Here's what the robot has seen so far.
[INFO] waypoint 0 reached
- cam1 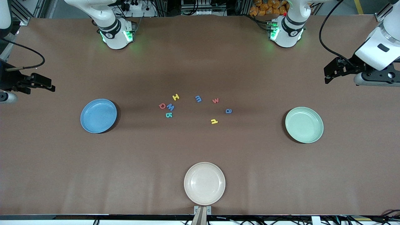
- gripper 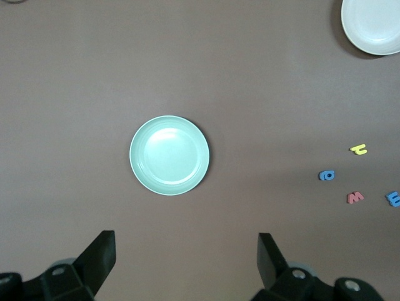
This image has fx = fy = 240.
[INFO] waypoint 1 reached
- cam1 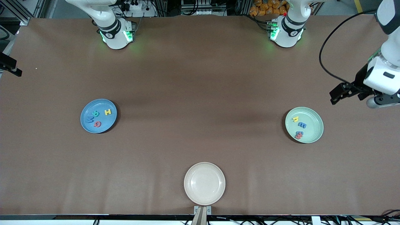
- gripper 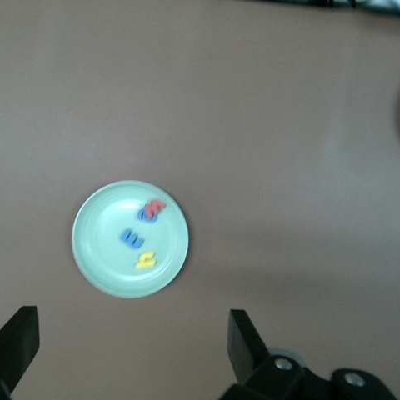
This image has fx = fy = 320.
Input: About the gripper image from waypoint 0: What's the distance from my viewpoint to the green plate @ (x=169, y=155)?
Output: The camera is 0.622 m from the green plate @ (x=169, y=155).
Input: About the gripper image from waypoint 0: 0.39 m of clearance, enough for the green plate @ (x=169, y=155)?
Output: yes
